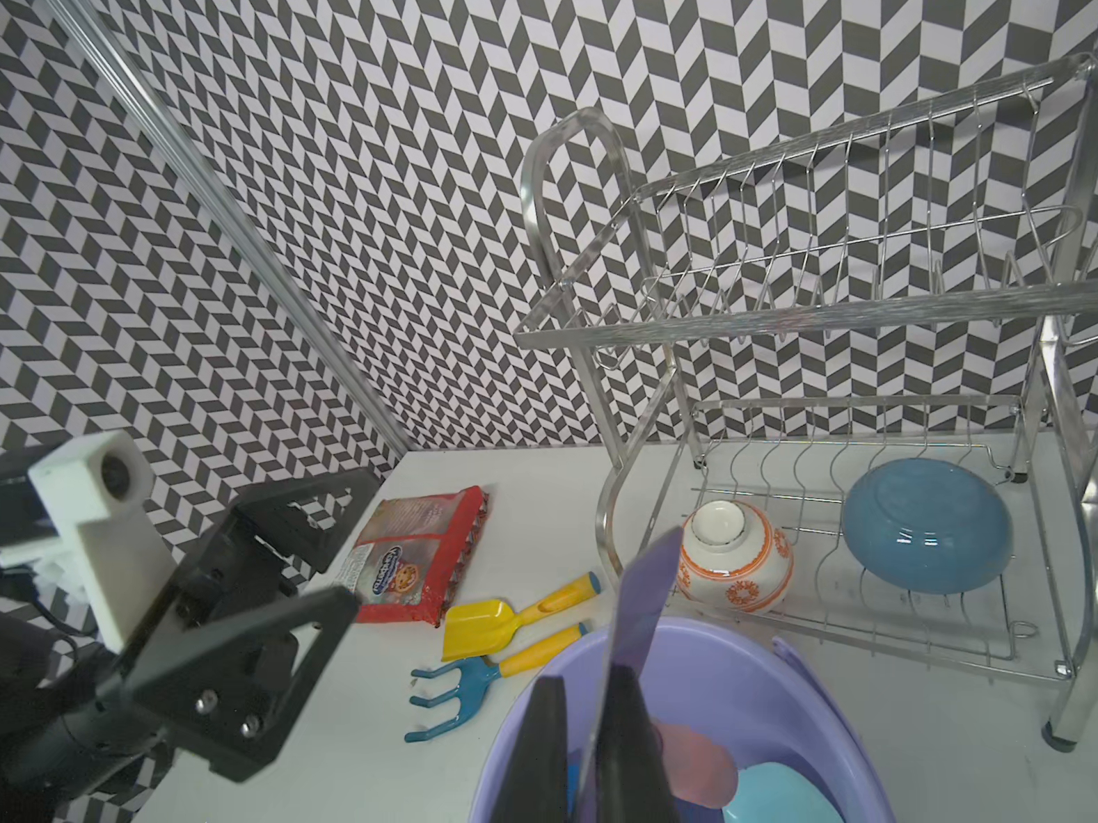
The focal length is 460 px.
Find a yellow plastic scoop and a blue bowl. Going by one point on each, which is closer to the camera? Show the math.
Yellow plastic scoop: pixel (481, 627), depth ≈ 54.6 cm
Blue bowl: pixel (927, 529), depth ≈ 35.3 cm
Comparison: 35.3 < 54.6
Closer to the camera: blue bowl
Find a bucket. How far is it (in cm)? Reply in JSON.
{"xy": [718, 685], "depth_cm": 28.4}
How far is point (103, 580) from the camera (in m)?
0.20
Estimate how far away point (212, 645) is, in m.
0.19
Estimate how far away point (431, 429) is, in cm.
89.0
